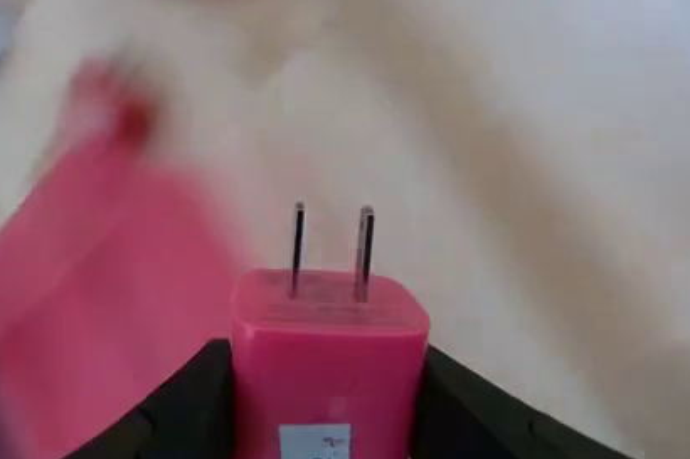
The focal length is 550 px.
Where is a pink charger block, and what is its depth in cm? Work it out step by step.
Location: (329, 362)
Endpoints: (233, 367), (421, 374)
Span in pixels = sqrt((421 - 233)^2 + (374 - 367)^2) = 188 px
Actual span ≈ 3.1 cm
Distance = focal length * actual span / span in pixels = 550 * 3.1 / 188 = 9.1 cm
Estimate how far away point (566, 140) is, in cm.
21.1
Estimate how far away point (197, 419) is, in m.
0.07
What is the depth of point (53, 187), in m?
0.34
